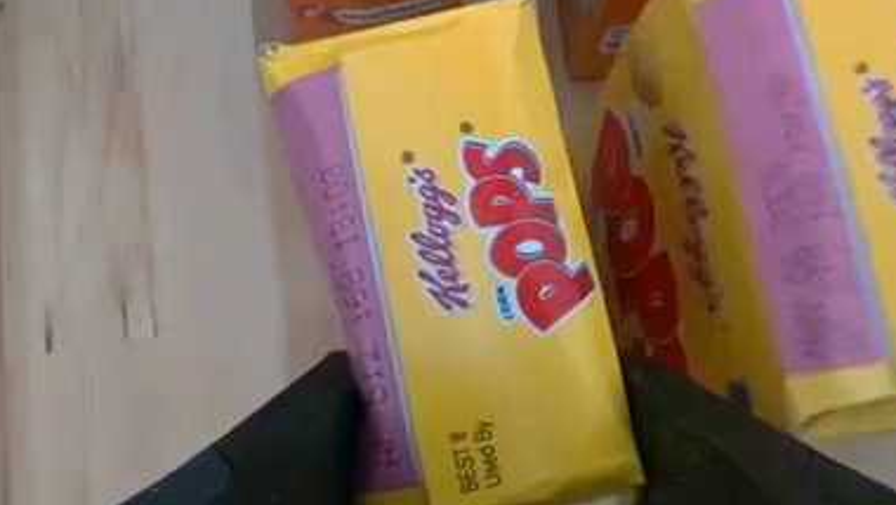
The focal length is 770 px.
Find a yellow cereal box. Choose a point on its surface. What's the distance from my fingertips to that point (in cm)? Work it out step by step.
Where the fingertips would meet: at (481, 388), depth ≈ 10.9 cm
Yellow cereal box: at (458, 265), depth ≈ 9.4 cm
Forward = object depth - fingertip depth = 9.4 - 10.9 = -1.5 cm
Right of the fingertips ≈ -0.4 cm
Down from the fingertips ≈ -1.7 cm
Total distance = √(forward² + right² + down²) = √((-1.5)² + (-0.4)² + (-1.7)²) = 2.3 cm
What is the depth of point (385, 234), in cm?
9.4
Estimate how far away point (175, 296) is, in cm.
26.3
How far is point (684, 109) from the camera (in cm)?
11.8
